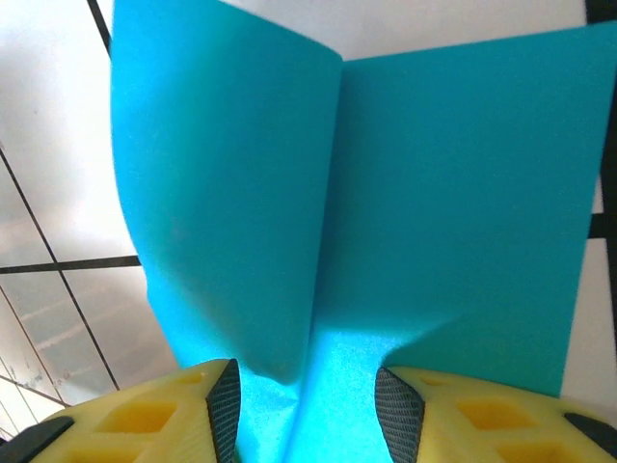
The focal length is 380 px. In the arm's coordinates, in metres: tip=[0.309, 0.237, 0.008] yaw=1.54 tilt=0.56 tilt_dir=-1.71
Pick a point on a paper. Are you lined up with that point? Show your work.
Paper: at (318, 193)
Spot straight below the gripper: (323, 367)
Error right in the picture ≈ 0.001 m
Error up in the picture ≈ 0.046 m
Picture right, in the arm's axes = (cos(yaw), sin(yaw)) = (cos(1.54), sin(1.54)) = (0.031, 1.000)
Picture up, in the arm's axes = (-sin(yaw), cos(yaw)) = (-1.000, 0.031)
Move = error right × picture right + error up × picture up = 0.001 × (0.031, 1.000) + 0.046 × (-1.000, 0.031) = (-0.046, 0.002) m
New position = tip + move = (0.309, 0.237) + (-0.046, 0.002) = (0.263, 0.239) m
Length of the move = √((-0.046)² + 0.002²) = 0.046 m
Lined up (within 0.02 m)? 0.046 ≥ 0.02, so no
